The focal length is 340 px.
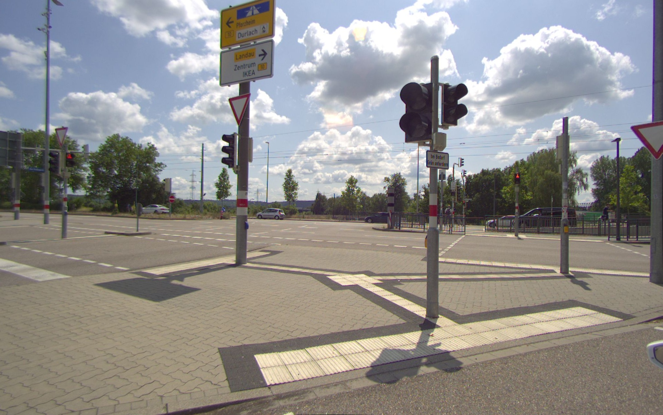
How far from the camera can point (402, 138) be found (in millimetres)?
4784

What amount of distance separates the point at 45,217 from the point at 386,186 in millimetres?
21596

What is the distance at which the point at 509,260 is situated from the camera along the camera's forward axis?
9356 mm

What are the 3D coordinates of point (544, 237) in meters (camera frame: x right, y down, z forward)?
(10.00, 1.24, 16.18)

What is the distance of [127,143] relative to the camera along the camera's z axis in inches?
2528

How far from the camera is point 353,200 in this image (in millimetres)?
53696

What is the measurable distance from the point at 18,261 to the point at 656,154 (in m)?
14.1

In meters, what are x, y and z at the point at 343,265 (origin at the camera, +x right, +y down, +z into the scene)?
(0.23, 1.31, 8.43)

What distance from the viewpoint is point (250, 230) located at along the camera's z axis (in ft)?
57.5

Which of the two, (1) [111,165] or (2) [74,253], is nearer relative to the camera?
(2) [74,253]

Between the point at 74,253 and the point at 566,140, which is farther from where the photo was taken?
the point at 74,253

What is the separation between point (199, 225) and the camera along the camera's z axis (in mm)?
20447

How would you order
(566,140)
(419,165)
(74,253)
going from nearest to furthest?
(419,165), (566,140), (74,253)

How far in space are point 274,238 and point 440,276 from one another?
8.29 meters

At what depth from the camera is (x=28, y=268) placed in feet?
23.5

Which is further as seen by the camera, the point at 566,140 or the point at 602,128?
the point at 566,140

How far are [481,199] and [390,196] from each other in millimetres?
55291

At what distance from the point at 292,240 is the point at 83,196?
78103 millimetres

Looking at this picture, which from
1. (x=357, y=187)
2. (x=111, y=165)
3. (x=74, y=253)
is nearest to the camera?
(x=74, y=253)

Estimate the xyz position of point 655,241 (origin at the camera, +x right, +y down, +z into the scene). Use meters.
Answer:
(14.03, 1.32, 14.86)

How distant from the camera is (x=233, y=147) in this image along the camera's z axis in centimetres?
835

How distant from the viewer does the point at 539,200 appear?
66491mm

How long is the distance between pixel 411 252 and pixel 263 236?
22.1 feet
